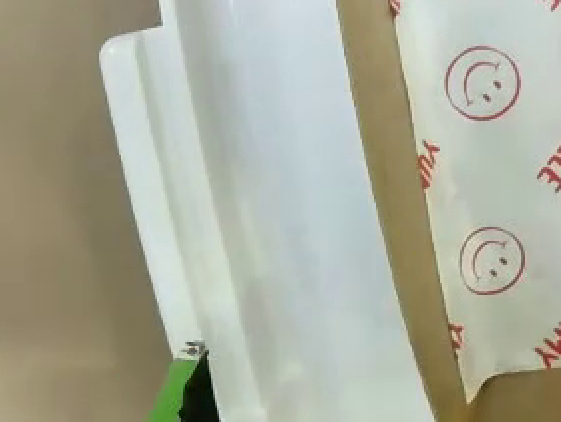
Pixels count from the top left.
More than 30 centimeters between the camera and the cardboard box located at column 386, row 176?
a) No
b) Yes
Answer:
a)
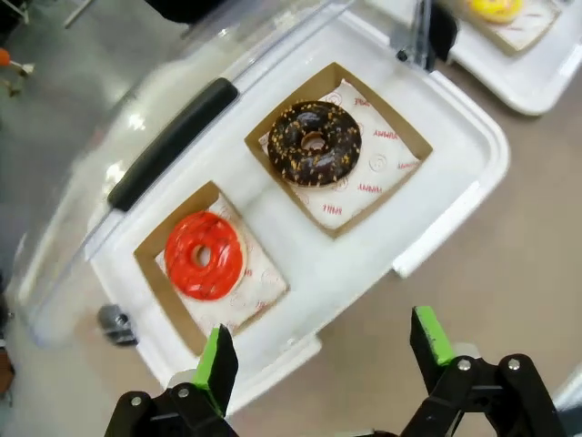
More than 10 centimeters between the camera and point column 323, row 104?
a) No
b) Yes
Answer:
b)
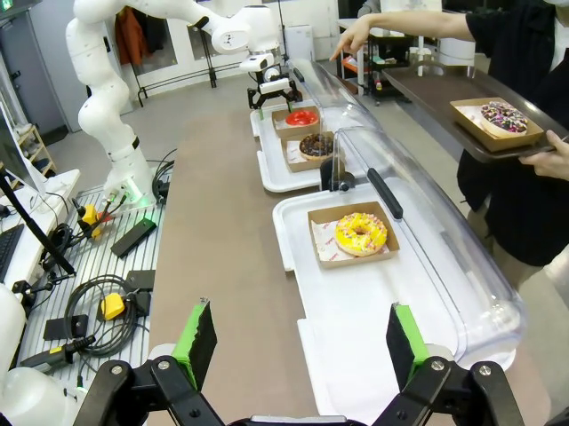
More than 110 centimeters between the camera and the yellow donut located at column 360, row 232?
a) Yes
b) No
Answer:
b)
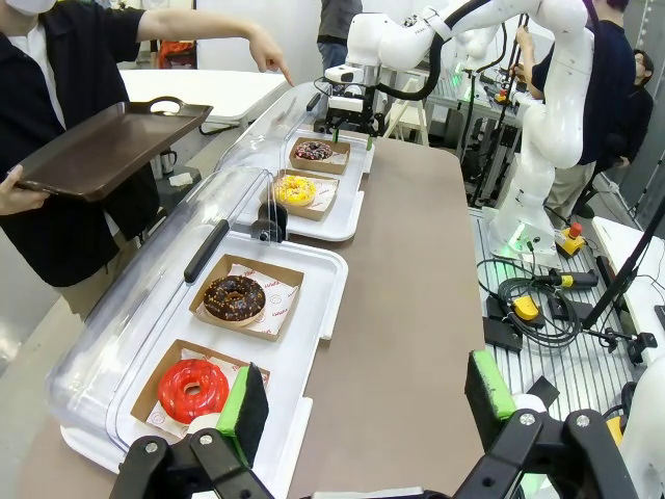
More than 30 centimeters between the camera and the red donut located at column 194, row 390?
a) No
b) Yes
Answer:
b)
